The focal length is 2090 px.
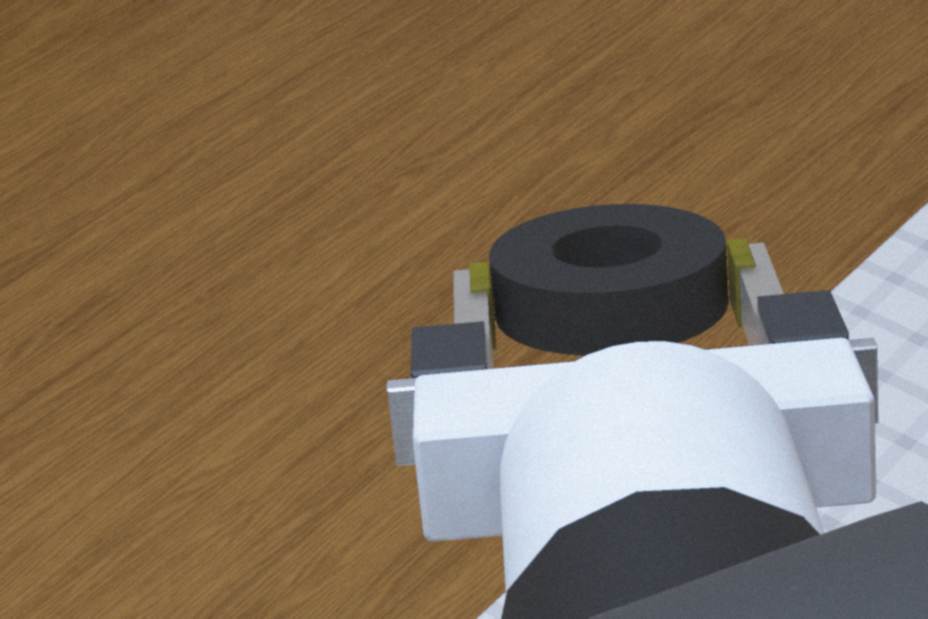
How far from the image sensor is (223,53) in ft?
8.233

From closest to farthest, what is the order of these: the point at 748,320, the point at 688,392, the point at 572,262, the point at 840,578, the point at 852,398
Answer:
the point at 840,578
the point at 688,392
the point at 852,398
the point at 748,320
the point at 572,262

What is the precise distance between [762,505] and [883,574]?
0.063 m

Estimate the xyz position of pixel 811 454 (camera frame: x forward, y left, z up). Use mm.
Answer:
(490, -82, -34)

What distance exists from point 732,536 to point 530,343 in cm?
20.4

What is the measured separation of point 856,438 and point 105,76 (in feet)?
6.823

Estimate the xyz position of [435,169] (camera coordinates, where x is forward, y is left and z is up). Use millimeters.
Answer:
(2318, 32, 155)

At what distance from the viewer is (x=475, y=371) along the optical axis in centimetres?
51.7

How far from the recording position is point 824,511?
85.9cm

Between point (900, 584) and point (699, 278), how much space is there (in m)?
0.244

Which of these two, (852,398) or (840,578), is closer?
(840,578)

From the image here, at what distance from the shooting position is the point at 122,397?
2.050 metres

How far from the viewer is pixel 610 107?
2.398m

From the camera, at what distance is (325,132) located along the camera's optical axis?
2.378m

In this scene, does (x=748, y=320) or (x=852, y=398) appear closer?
(x=852, y=398)

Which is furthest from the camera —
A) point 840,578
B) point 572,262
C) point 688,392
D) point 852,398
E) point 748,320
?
point 572,262

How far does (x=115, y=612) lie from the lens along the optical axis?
1837 millimetres

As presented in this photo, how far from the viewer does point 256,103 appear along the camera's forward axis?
7.966ft

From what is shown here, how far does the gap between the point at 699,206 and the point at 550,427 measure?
1816 mm

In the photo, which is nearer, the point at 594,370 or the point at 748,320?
the point at 594,370

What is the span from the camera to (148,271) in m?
2.198

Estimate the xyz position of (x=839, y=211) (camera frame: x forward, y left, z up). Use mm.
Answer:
(2239, -403, 105)

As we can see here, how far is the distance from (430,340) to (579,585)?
16.6cm
